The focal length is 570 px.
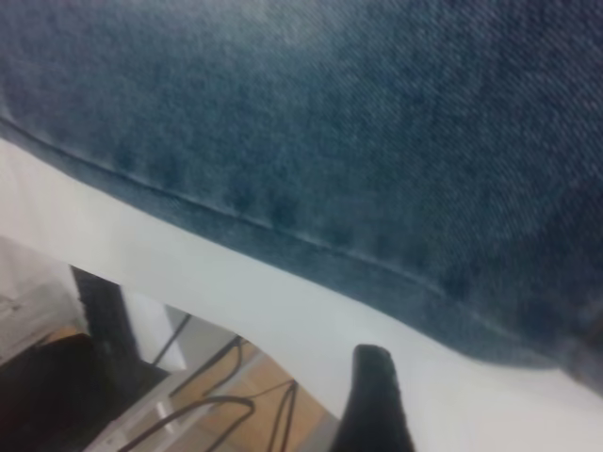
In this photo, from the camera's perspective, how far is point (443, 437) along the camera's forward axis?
6.95 inches

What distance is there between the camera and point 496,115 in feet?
0.38

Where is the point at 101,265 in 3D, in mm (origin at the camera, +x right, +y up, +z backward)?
(-90, -16, -266)

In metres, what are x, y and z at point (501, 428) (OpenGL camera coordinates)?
(0.057, -0.055, -0.160)

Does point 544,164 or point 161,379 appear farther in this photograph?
point 161,379

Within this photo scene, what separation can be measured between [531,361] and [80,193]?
18.8 cm

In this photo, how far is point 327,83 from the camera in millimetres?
137

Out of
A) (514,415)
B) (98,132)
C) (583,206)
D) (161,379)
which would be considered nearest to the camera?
(583,206)

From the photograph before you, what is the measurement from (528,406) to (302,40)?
109mm

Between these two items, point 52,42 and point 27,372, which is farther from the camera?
point 27,372

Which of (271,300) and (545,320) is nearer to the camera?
(545,320)

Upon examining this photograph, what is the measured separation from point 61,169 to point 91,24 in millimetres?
71

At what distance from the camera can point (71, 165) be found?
22.4cm

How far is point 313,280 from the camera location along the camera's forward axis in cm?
17.4

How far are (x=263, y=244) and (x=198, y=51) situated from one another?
5.9 cm

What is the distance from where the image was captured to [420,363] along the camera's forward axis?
167mm

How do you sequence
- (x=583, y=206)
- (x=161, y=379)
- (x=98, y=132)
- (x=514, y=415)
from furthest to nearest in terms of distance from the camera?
(x=161, y=379) → (x=98, y=132) → (x=514, y=415) → (x=583, y=206)

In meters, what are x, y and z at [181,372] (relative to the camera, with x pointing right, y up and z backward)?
(-0.239, -0.292, -1.190)

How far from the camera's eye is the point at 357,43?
0.13 m

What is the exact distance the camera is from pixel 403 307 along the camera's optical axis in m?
0.16

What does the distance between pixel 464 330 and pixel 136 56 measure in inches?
4.88

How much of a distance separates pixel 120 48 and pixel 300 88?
6.9 cm

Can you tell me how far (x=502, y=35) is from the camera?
10.8 centimetres
